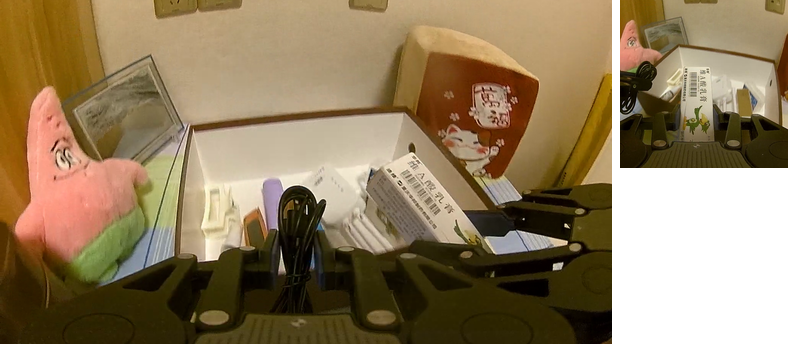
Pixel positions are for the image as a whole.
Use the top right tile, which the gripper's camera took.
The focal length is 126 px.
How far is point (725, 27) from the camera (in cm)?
54.6
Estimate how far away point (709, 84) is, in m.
0.148
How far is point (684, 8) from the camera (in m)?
0.570
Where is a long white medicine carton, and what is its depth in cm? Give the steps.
Pixel: (697, 95)
Edge pixels: (680, 104), (712, 104)
Span in pixels = 712 − 680 = 32 px
Actual span ≈ 3.4 cm
Depth = focal length × actual span ÷ span in pixels = 126 × 3.4 ÷ 32 = 13.4 cm
